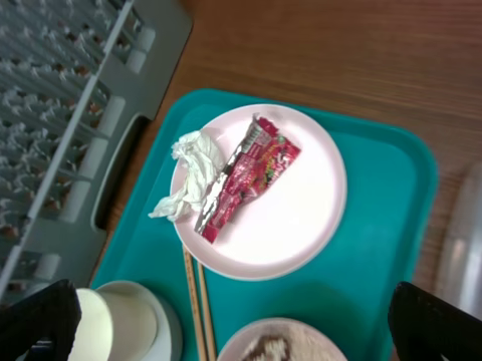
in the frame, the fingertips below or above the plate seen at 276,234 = below
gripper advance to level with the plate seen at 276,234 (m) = 0.21
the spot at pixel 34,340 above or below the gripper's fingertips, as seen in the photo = below
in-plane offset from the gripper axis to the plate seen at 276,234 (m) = 0.04 to the right, 0.12 down
